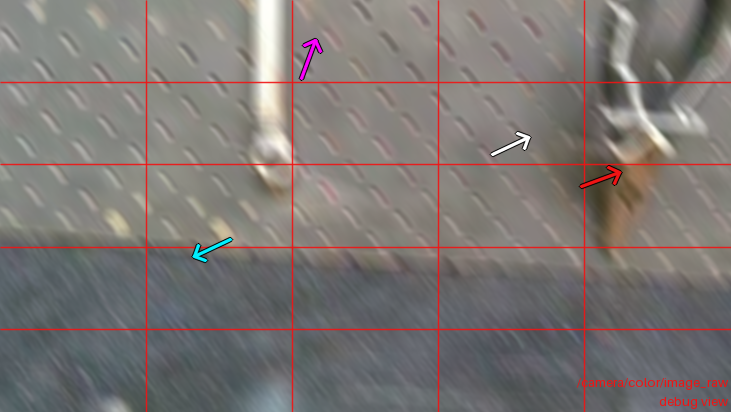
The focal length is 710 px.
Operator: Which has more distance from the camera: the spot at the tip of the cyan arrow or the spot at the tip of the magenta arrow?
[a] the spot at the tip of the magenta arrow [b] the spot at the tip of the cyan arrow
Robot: b
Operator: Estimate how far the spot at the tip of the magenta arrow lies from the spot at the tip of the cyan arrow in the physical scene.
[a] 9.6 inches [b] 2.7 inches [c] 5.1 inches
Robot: c
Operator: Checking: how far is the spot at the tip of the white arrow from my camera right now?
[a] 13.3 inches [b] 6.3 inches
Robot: a
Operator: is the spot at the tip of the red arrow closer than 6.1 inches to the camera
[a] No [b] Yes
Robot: a
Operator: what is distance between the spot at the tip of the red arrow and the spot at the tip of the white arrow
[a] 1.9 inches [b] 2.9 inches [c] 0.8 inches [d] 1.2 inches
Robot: a
